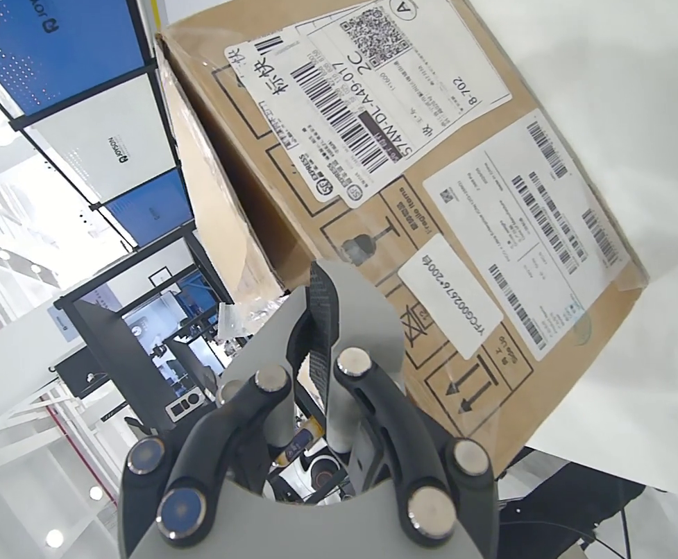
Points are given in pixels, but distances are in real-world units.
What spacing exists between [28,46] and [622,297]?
9.376 ft

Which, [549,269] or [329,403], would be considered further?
[549,269]

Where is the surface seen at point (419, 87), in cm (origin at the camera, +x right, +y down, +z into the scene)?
(3.9, -9.3, 16.3)

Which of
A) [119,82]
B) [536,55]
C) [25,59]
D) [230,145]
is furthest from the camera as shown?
[119,82]

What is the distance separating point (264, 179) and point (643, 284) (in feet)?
0.750

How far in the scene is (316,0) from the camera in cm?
15.1

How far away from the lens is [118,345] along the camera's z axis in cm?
86.3

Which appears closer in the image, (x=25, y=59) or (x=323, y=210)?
(x=323, y=210)

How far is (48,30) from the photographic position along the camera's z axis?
5.654 ft

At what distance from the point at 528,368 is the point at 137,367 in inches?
38.55

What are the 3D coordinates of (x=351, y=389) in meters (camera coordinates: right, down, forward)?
(0.002, 0.027, 0.080)

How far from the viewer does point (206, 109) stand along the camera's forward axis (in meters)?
0.131

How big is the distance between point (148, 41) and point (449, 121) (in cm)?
300.4

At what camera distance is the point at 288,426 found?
87 millimetres

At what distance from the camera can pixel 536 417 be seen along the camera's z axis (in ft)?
0.538

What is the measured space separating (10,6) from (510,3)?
2.589m

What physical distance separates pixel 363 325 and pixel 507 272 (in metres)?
0.107

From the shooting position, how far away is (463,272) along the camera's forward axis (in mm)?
159

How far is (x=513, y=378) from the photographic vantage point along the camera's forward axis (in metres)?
0.162

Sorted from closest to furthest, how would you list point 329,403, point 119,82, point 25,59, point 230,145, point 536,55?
point 329,403, point 230,145, point 536,55, point 25,59, point 119,82

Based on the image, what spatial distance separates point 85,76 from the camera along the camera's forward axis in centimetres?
212.9

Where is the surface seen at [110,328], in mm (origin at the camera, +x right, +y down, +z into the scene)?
(-631, 143, 894)

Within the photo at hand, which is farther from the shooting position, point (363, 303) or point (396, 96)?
point (396, 96)
